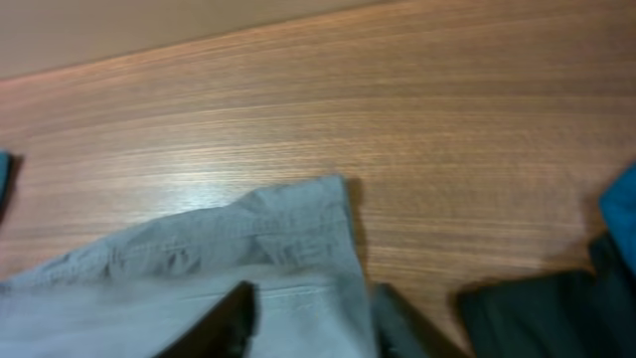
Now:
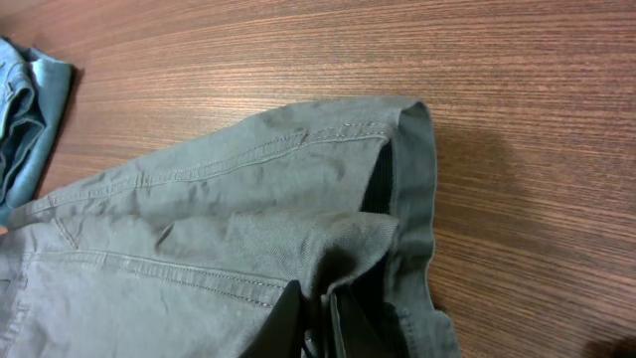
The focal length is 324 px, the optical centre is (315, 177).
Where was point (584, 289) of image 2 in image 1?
[441, 265]
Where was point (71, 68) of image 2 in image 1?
[8, 155]
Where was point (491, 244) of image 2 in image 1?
[391, 249]
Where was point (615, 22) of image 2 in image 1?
[431, 115]
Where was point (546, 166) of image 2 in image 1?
[412, 198]
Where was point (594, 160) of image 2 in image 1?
[434, 192]
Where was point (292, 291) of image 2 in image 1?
on the gripper
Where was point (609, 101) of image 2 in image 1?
[436, 159]
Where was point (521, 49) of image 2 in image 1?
[388, 130]
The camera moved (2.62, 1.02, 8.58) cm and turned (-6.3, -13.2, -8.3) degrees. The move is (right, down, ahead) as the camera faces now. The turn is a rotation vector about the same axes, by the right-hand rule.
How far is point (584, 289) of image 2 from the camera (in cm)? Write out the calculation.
Match in image 1: (441, 265)
Lens distortion: small
Corrected for the turn = (441, 265) rotated by (6.3, 13.2, 8.3) degrees = (518, 260)
Disparity in x = 518 - 584 = -66 px
Pixels from centre = 518 - 315 = 203 px
Depth = (focal length · move right - pixels from centre · move ahead) / disparity = (324 · 2.62 - 203 · 8.58) / (-66) = (848.88 - 1741.74) / (-66) = -892.86 / (-66) = 13.5 cm
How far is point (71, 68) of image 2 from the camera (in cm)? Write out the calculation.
Match in image 1: (8, 155)
Lens distortion: small
Corrected for the turn = (8, 155) rotated by (6.3, 13.2, 8.3) degrees = (129, 92)
Disparity in x = 129 - 71 = 58 px
Pixels from centre = 129 - 315 = -186 px
Depth = (focal length · move right - pixels from centre · move ahead) / disparity = (324 · 2.62 - (-186) · 8.58) / 58 = (848.88 - (-1595.88)) / 58 = 2444.76 / 58 = 42.2 cm
